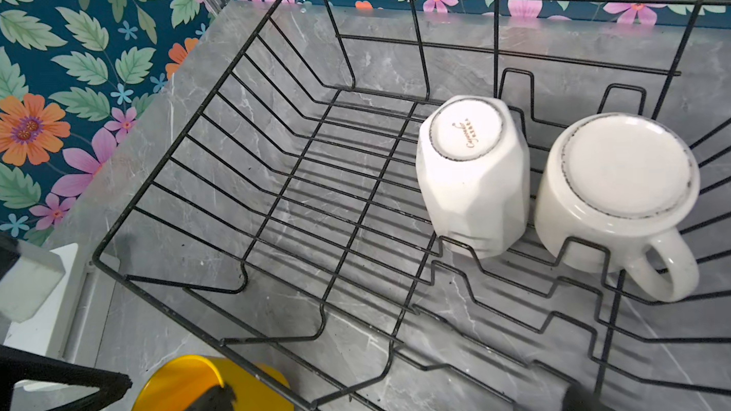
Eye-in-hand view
From the camera's viewpoint, should the plain white mug near (618, 192) be moved right or left to close the sideways gap to the yellow mug near (189, 374)?
=> left
After turning the image a quarter turn counterclockwise, would the plain white mug near (618, 192) sit above or below the yellow mug near (189, 374)?
=> above
Scanning this photo from top to bottom, which do you reach first, the plain white mug near (618, 192) or the yellow mug near (189, 374)?
=> the plain white mug
In a Cartesian frame with y pointing up over the image, would subtracting the y of the plain white mug near (618, 192) from the y of the yellow mug near (189, 374) give a positive or negative number?
=> negative
